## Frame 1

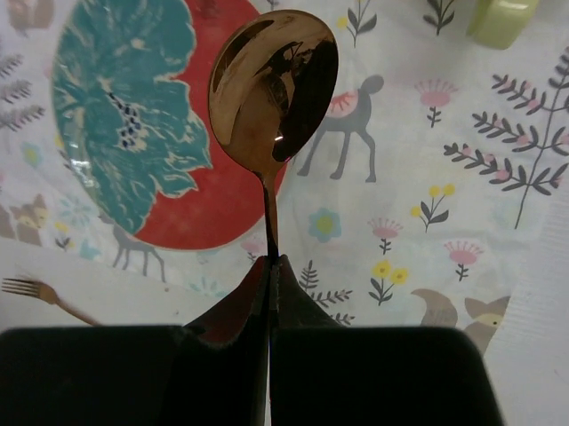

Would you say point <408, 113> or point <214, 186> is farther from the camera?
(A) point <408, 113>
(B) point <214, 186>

B

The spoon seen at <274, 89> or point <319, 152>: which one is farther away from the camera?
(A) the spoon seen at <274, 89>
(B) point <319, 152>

B

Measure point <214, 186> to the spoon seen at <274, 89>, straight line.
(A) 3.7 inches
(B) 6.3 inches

B

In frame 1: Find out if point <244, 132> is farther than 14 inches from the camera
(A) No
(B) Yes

A

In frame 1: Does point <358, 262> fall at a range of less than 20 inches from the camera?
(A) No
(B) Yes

B

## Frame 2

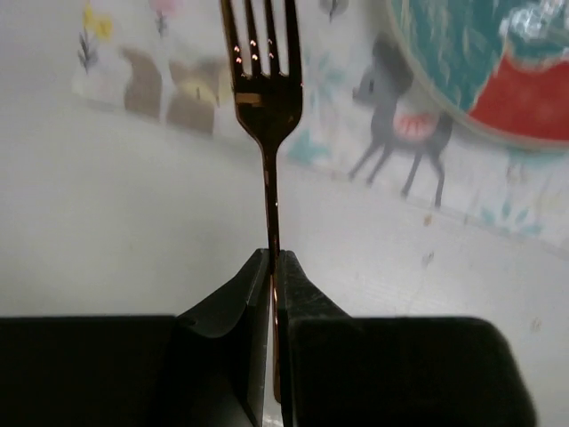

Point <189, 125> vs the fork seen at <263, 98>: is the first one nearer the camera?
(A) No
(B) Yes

A

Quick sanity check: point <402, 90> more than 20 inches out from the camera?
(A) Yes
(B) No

B

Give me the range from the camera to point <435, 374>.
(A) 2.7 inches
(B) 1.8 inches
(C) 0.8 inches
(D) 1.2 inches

D

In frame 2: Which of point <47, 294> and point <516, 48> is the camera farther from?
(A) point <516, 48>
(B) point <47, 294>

B

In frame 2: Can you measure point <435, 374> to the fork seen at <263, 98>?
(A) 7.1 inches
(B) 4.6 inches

B

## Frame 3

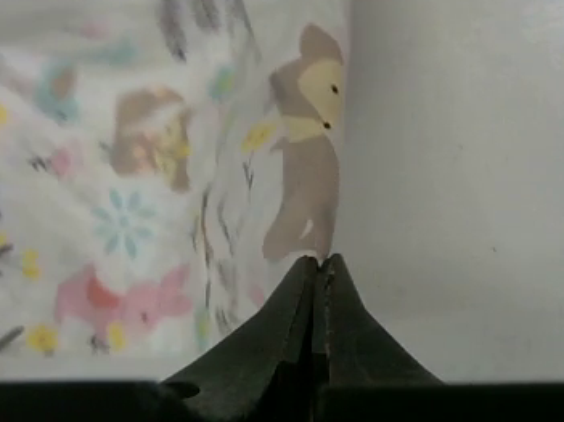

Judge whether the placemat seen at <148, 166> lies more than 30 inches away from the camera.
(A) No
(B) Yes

A

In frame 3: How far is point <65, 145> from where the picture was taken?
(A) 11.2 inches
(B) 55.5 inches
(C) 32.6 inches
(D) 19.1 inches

D

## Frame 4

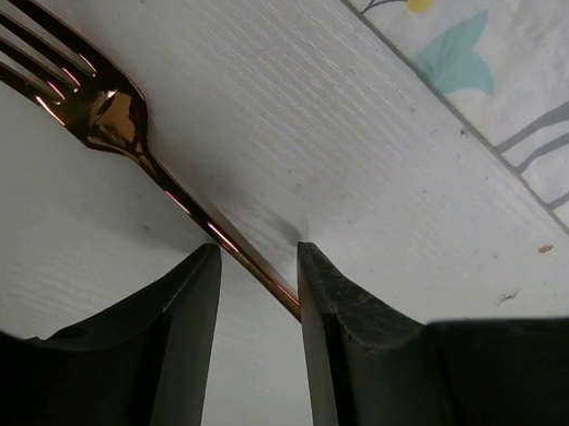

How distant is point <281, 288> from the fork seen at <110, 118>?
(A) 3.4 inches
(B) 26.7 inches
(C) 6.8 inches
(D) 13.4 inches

A

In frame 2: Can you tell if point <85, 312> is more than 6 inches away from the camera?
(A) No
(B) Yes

B

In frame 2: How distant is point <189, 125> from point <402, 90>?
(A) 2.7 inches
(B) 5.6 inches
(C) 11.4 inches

B

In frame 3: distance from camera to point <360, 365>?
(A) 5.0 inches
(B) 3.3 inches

B

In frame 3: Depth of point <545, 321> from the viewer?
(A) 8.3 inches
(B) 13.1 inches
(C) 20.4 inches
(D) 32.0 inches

B

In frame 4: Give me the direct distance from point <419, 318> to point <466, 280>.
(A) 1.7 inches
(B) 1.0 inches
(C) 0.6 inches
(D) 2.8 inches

B

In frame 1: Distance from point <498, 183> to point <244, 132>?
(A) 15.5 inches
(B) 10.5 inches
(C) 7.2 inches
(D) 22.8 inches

C

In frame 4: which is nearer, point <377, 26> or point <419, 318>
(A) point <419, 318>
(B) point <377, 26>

B

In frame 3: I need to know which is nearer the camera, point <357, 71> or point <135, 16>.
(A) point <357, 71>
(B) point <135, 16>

A

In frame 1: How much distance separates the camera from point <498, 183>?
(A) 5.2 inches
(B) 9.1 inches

B

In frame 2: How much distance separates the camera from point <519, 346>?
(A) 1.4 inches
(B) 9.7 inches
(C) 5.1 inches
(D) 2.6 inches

B

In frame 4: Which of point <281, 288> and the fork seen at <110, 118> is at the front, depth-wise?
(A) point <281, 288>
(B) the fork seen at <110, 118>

B

